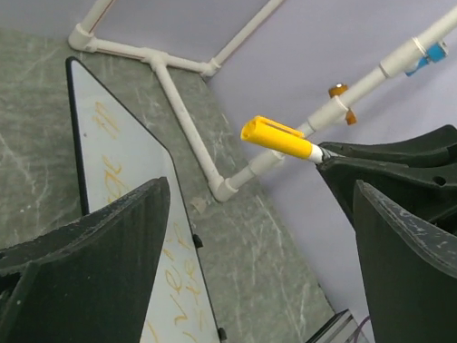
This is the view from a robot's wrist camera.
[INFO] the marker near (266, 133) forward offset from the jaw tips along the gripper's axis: 0.051 m
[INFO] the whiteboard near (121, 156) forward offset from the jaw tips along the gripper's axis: 0.222 m
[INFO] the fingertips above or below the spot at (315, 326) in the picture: above
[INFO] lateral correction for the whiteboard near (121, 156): left
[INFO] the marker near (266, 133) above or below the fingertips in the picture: above
